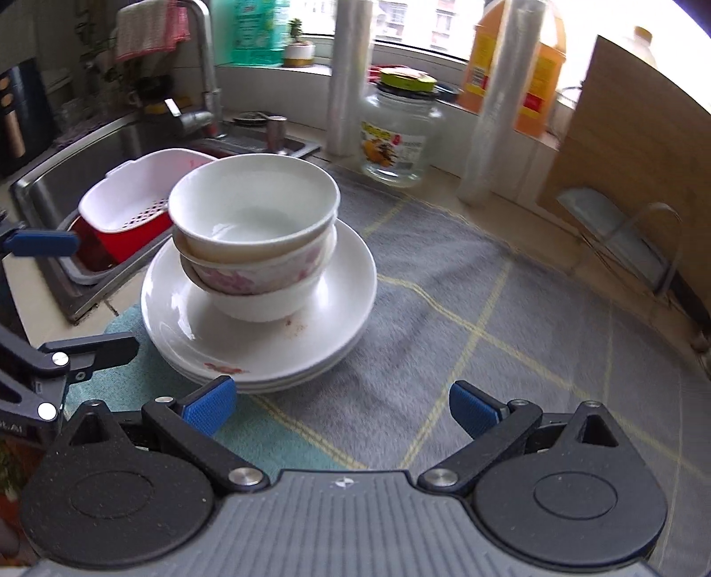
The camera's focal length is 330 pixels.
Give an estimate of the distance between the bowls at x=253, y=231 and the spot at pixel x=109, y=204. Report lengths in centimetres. 36.9
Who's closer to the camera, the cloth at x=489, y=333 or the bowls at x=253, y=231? bowls
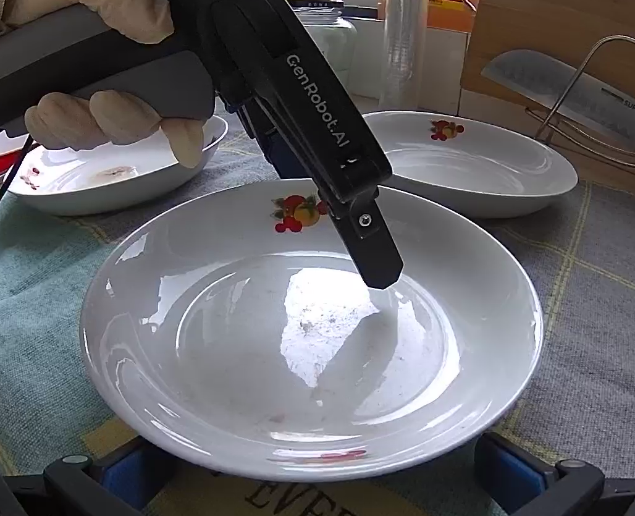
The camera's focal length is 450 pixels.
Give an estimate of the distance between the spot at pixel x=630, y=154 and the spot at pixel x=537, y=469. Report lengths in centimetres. 38.8
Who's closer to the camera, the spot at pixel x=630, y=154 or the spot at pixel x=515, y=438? spot at pixel x=515, y=438
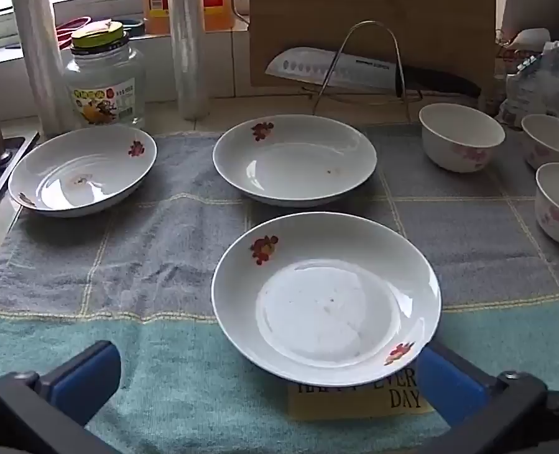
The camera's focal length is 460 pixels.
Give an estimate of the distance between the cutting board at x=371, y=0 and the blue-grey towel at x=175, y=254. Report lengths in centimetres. 42.6
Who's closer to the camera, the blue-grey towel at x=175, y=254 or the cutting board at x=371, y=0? blue-grey towel
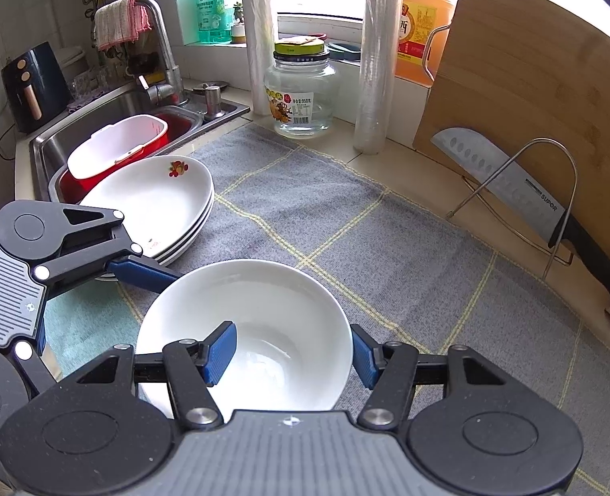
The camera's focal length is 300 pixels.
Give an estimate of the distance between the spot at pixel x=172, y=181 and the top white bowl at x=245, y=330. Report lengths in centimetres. 26.1
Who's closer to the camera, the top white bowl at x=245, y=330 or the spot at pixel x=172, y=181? top white bowl at x=245, y=330
